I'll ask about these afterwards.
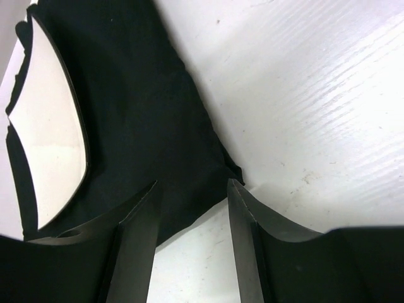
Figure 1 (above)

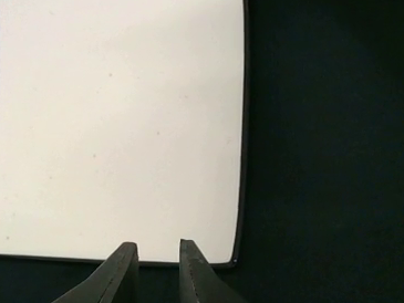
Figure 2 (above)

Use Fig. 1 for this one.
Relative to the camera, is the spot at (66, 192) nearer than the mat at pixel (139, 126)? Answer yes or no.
No.
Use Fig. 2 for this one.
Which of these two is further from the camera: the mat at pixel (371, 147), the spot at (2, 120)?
The spot at (2, 120) is further away.
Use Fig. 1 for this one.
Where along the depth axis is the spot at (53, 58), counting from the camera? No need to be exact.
Close to 29 centimeters.
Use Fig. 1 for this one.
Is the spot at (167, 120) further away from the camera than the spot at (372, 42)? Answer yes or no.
Yes.
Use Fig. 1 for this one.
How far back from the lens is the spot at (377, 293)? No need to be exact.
Looks like 3 centimeters.
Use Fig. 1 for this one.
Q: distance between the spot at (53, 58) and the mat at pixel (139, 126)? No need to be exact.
I'd say 16 centimeters.
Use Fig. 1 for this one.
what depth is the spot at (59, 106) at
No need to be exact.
Around 30 centimeters.
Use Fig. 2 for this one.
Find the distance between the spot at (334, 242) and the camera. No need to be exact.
22 centimeters, roughly.
